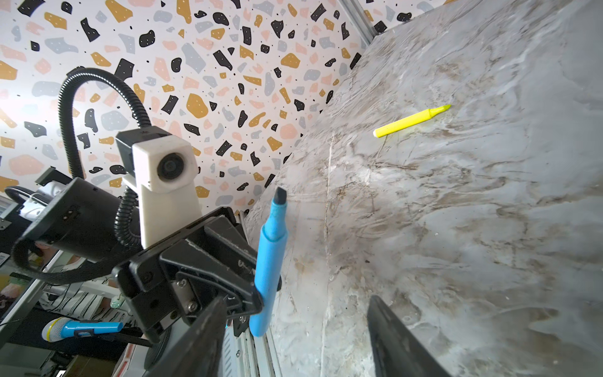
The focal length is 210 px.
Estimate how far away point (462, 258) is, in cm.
21.0
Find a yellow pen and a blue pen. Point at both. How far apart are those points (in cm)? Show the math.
Yellow pen: pixel (430, 113), depth ≈ 32.7 cm
Blue pen: pixel (273, 233), depth ≈ 10.8 cm
Difference across the image ≈ 25.4 cm
Depth difference = 32.7 - 10.8 = 21.9 cm
Total distance = √(difference across the image² + depth difference²) = √(25.4² + 21.9²) = 33.5 cm
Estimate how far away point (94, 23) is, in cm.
52.0
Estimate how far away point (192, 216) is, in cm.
19.0
